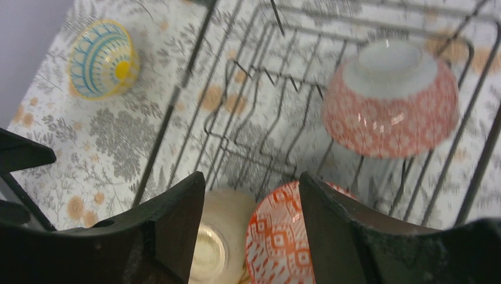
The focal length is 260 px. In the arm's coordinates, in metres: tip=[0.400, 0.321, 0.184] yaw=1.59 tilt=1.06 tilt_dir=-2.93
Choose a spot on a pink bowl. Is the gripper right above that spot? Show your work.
Pink bowl: at (390, 97)
Spot straight below the gripper: (300, 180)
Offset right in the picture ~ 0.087 m
Offset up in the picture ~ 0.059 m
Picture right, in the arm's axes = (cos(yaw), sin(yaw)) = (cos(1.59), sin(1.59)) = (-0.019, 1.000)
Picture up, in the arm's axes = (-sin(yaw), cos(yaw)) = (-1.000, -0.019)
Move = offset right * picture right + offset up * picture up = 0.087 * (-0.019, 1.000) + 0.059 * (-1.000, -0.019) = (-0.061, 0.086) m
Target = tip + move = (0.400, 0.321) + (-0.061, 0.086) = (0.339, 0.407) m
Length of the move = sqrt((-0.061)**2 + 0.086**2) = 0.105 m
Lined up (within 0.02 m)? 0.105 >= 0.02, so no
